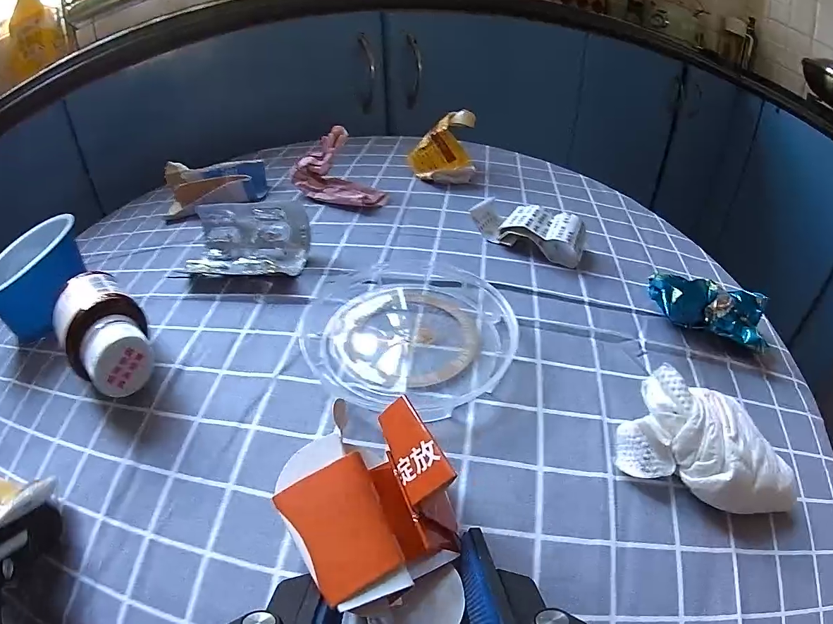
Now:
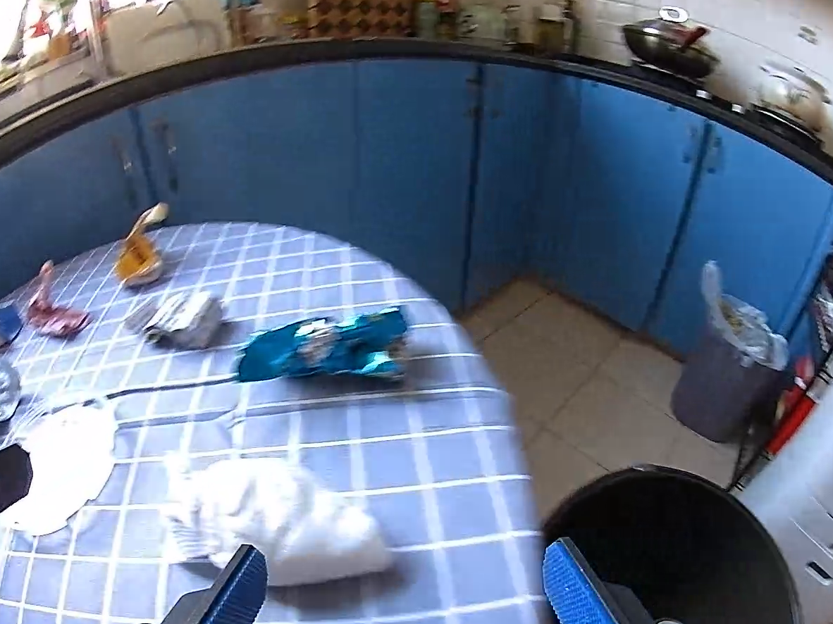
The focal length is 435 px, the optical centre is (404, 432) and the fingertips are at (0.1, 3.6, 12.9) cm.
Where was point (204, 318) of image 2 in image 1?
[577, 239]
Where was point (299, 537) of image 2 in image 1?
[767, 471]
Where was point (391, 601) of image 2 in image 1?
[785, 539]
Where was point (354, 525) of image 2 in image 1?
[785, 470]
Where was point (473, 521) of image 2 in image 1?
[817, 486]
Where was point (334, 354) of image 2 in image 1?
[726, 318]
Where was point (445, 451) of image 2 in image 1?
[794, 426]
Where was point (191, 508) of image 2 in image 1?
[689, 425]
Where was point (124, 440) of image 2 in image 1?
[512, 336]
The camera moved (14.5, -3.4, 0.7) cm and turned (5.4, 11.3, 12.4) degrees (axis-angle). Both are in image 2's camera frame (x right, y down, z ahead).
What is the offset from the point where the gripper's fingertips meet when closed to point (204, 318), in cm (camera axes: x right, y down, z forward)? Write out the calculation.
In image 1: (577, 239)
Lens distortion: too large to triangulate
Estimated depth ~ 22.6 cm
Right of the camera ~ -11.6 cm
Down from the camera ~ -6.6 cm
From the fingertips = (right, down, depth) - fingertips = (-11.6, -6.6, 22.6) - (0.1, 3.6, 12.9) = (-11.7, -10.2, 9.7) cm
Would the fingertips close on that exact spot? no
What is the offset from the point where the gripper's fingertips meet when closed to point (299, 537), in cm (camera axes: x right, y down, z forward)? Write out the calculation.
In image 1: (767, 471)
Lens distortion: too large to triangulate
Estimated depth ~ 13.6 cm
Right of the camera ~ -3.4 cm
Down from the camera ~ 3.4 cm
From the fingertips = (right, down, depth) - fingertips = (-3.4, 3.4, 13.6) - (0.1, 3.6, 12.9) = (-3.5, -0.2, 0.7) cm
Would the fingertips close on that exact spot? maybe
